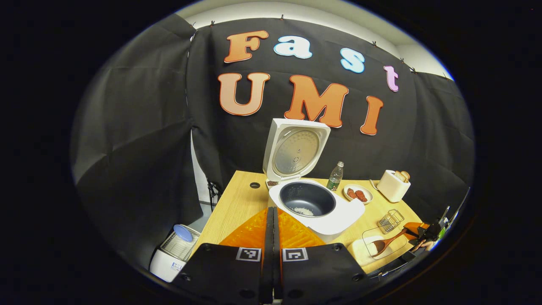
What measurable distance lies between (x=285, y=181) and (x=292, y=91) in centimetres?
54.7

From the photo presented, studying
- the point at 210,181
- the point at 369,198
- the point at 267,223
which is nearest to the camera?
the point at 267,223

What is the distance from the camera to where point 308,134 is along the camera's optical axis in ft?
1.379

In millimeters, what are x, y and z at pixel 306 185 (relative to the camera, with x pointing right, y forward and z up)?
(137, 504, -139)

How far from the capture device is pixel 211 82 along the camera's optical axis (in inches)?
27.42

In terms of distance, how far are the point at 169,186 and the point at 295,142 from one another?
2.571 ft

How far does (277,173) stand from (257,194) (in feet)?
0.865

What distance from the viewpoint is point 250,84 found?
0.677 meters

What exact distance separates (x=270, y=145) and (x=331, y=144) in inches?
21.86

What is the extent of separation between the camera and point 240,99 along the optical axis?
72.3cm

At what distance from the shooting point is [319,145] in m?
0.476

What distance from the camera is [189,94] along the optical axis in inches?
27.51

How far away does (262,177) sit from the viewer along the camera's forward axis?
0.827 meters

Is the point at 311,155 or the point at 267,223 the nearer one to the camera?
the point at 267,223

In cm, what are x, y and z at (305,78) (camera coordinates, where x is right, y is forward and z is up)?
(19.2, 63.2, 48.3)

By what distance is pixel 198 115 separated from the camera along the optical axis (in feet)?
2.568

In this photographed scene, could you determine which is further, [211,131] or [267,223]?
[211,131]

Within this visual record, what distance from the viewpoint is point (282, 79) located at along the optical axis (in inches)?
25.53

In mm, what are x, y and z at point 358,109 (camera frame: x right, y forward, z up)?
(553, 682, 319)

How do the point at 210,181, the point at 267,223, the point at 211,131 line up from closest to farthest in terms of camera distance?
the point at 267,223 < the point at 211,131 < the point at 210,181

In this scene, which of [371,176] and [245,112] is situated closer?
[245,112]

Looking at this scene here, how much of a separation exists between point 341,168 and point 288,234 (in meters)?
0.596

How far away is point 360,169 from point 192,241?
56.79 inches
